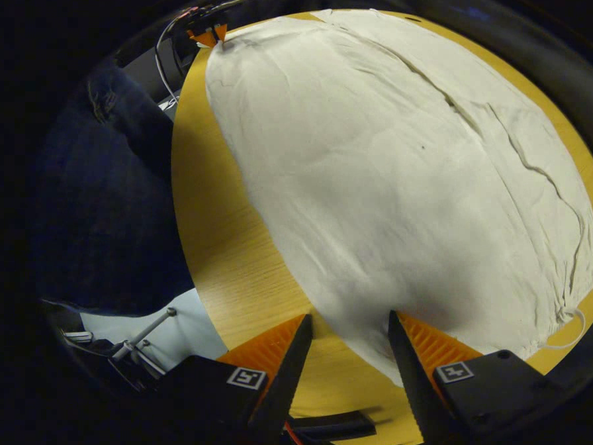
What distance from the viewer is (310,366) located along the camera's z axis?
13.2cm

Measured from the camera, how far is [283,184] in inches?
6.21

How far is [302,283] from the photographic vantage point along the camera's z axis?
0.468 ft

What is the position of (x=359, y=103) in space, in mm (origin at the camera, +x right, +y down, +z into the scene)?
(50, -122, 157)

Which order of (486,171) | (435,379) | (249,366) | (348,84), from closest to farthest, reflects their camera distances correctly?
1. (435,379)
2. (249,366)
3. (486,171)
4. (348,84)

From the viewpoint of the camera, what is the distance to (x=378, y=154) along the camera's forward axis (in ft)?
0.470

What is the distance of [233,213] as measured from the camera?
6.55 inches

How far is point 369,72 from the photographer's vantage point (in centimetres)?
16.4

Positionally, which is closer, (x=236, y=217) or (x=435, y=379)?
(x=435, y=379)

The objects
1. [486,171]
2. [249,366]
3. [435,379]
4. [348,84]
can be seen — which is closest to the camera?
[435,379]

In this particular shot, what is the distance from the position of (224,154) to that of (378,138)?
0.444 ft

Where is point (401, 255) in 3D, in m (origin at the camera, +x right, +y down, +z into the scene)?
(0.069, 0.025, 0.126)

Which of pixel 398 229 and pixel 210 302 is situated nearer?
pixel 398 229

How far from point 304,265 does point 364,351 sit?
87 millimetres

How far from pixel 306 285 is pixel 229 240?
0.239 ft

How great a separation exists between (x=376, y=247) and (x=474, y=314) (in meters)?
0.100

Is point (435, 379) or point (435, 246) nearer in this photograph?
point (435, 379)

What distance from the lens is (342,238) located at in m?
0.140

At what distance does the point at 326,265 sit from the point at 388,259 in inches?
1.67

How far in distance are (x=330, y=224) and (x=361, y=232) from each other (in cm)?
2.2

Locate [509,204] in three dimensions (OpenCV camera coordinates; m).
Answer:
(0.169, -0.019, 0.105)

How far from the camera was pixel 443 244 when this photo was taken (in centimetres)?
11.8

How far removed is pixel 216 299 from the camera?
0.160 metres
